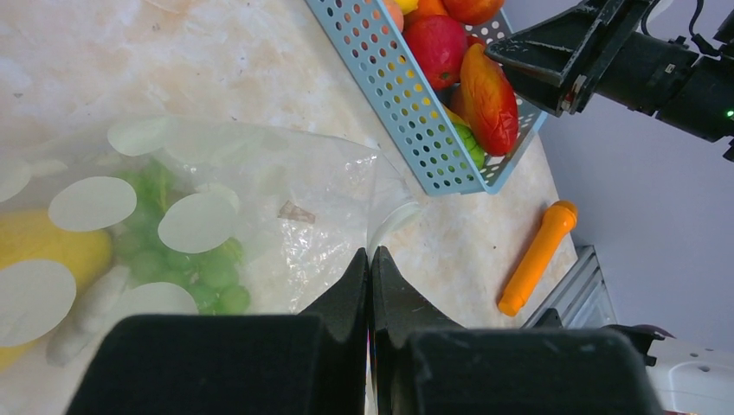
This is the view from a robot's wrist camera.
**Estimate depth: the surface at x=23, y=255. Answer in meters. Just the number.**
0.190

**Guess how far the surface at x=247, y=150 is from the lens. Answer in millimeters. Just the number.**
301

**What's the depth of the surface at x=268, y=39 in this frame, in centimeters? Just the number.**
33.8

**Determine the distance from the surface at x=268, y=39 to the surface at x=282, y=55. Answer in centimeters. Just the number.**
1.8

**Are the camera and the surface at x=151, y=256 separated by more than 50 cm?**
Nope

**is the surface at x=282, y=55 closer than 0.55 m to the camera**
Yep

